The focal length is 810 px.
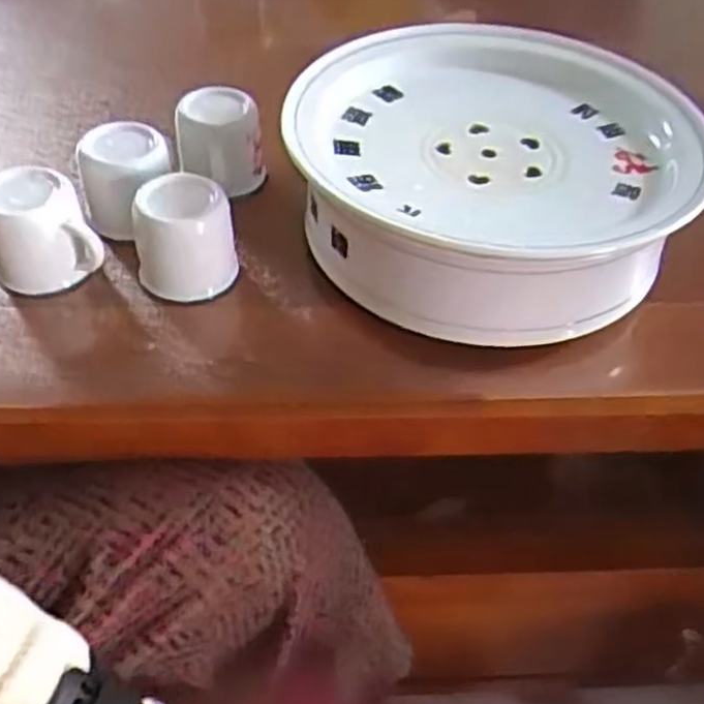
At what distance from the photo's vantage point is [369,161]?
17.25 inches

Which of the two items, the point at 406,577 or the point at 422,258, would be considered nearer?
the point at 422,258

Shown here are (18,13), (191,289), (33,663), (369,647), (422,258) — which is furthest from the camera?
(18,13)

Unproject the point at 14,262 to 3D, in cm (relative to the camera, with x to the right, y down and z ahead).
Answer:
(-18.0, -4.8, 43.6)

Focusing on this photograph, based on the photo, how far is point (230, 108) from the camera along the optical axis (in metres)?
0.507

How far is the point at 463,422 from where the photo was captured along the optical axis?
0.407 metres

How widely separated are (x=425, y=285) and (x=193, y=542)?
0.550ft

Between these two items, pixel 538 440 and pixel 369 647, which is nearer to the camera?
pixel 538 440

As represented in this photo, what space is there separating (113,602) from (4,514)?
2.65 inches

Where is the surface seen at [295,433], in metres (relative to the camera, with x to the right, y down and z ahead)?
(-0.029, 0.041, 0.406)

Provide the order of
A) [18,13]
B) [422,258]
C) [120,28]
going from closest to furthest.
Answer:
[422,258] → [18,13] → [120,28]

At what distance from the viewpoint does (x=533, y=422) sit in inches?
16.07

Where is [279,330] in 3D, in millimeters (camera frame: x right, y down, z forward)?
(-39, -12, 439)

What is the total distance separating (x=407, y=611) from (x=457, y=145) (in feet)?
1.080

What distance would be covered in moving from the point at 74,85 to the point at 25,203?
0.724 ft

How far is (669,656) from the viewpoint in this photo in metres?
0.658

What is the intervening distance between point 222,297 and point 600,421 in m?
0.212

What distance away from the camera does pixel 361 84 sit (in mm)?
487

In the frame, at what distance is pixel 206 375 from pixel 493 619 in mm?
325

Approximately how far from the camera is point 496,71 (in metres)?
0.512

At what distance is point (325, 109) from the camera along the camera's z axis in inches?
18.13

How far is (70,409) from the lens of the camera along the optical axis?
1.293ft
